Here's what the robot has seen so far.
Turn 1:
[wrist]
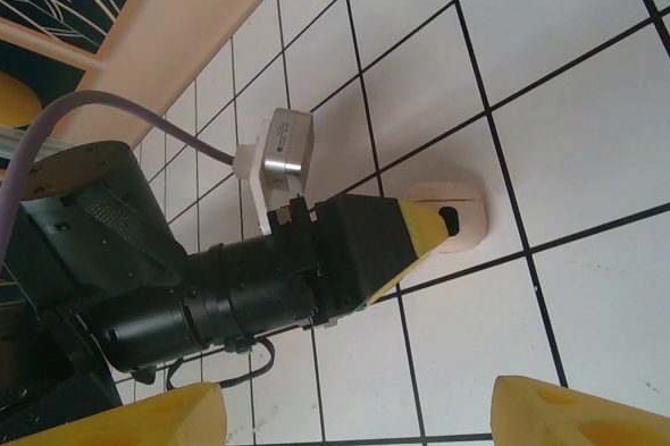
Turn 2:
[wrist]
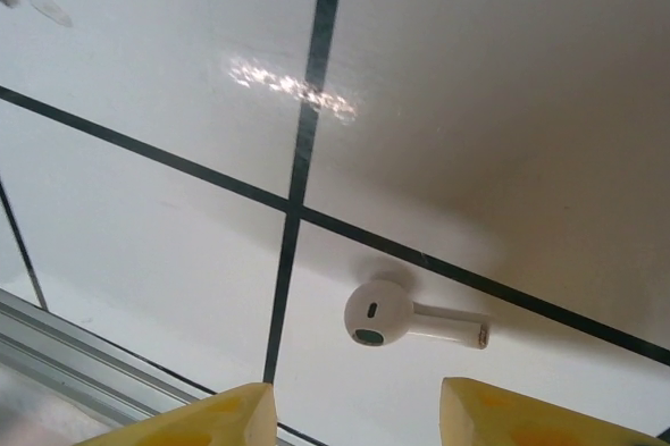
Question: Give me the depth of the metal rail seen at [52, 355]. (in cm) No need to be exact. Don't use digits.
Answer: Twenty-one centimetres.

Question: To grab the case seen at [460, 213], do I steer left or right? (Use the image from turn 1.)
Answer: Right.

